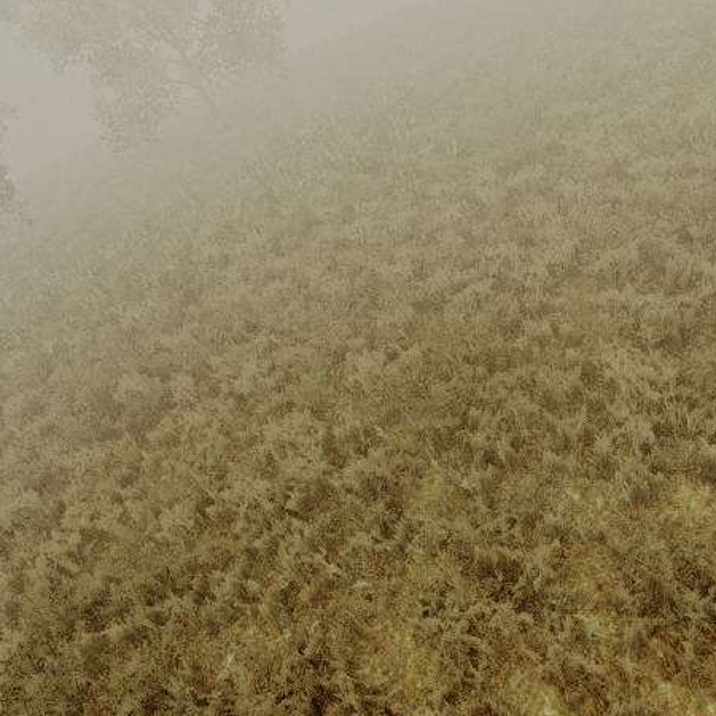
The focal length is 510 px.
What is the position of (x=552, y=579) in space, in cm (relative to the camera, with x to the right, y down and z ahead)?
(146, 164, 405)

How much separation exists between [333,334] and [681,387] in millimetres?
3949

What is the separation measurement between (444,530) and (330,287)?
4497mm

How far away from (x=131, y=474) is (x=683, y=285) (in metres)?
6.90

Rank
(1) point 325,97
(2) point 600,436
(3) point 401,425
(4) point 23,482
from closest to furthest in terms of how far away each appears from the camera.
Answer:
(2) point 600,436, (3) point 401,425, (4) point 23,482, (1) point 325,97

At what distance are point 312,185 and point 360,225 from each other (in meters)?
2.82

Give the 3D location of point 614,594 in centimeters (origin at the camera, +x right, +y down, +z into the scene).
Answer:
(178, 162, 379)

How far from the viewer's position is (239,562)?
4864 mm

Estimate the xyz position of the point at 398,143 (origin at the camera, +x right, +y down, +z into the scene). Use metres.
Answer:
(0.93, -4.99, 11.43)

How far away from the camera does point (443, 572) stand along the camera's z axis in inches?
176

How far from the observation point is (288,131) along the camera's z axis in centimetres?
1646

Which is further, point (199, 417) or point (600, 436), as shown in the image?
point (199, 417)

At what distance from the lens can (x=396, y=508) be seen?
5047 millimetres

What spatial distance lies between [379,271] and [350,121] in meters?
8.41

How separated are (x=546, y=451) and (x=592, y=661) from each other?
182 centimetres

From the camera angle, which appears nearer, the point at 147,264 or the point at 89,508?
the point at 89,508

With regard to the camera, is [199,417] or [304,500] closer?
[304,500]

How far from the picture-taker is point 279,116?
17.5 m

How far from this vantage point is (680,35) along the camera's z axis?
10.5 meters

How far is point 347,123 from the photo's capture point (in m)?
13.9

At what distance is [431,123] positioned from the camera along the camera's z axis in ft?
37.8

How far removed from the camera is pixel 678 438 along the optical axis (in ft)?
14.1

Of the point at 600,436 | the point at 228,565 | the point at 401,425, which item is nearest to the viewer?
the point at 600,436
